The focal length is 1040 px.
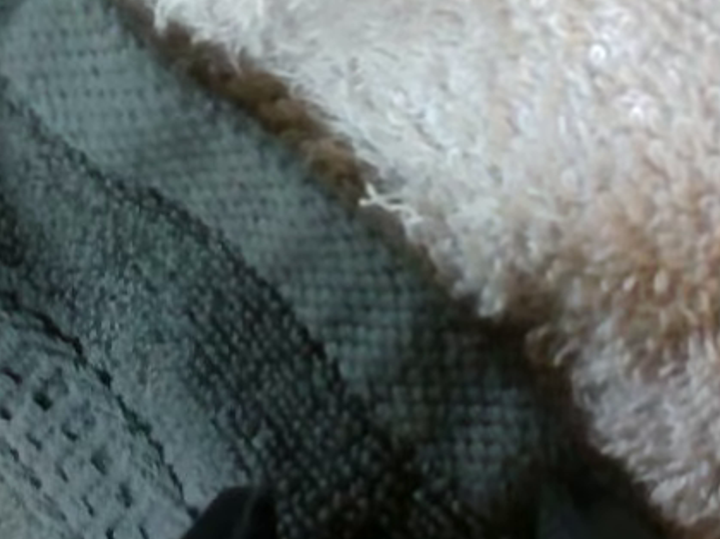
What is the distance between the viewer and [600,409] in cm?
10.7

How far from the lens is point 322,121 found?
0.383ft

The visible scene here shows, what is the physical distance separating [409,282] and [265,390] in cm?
2.0

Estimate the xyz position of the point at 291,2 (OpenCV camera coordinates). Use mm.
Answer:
(-7, -29, 114)

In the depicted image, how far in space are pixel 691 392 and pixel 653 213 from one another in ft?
0.06

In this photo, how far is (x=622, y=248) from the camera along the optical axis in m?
0.10

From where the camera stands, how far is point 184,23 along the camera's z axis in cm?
12.0

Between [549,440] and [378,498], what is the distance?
1.9 centimetres

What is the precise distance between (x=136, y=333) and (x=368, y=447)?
1.26 inches

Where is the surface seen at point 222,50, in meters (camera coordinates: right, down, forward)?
(-0.015, -0.025, 0.119)

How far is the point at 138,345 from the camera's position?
0.12 metres

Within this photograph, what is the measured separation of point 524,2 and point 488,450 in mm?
45

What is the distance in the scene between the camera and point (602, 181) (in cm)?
10.2

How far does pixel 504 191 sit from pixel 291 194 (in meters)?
0.02

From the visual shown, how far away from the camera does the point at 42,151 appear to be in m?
0.13

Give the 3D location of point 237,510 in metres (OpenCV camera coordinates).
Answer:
(-0.011, 0.022, 0.094)

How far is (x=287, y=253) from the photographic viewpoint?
11.5 centimetres

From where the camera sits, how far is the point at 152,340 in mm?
122
